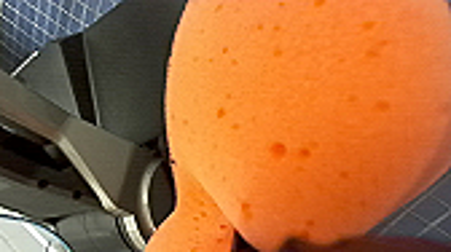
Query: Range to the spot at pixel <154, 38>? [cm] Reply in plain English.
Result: The spot at pixel <154, 38> appears at a camera distance of 35.6 cm.
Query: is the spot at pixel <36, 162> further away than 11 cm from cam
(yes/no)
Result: Yes
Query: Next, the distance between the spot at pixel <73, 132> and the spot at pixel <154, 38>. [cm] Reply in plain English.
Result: Measured point to point, the spot at pixel <73, 132> and the spot at pixel <154, 38> are 19.6 cm apart.
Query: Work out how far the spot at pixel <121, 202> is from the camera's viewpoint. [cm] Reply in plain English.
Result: Along the camera's viewing axis, the spot at pixel <121, 202> is 22.9 cm out.
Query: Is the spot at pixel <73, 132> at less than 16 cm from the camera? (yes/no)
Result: No
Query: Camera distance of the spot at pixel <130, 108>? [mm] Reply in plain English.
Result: The spot at pixel <130, 108> has a depth from the camera of 392 mm.
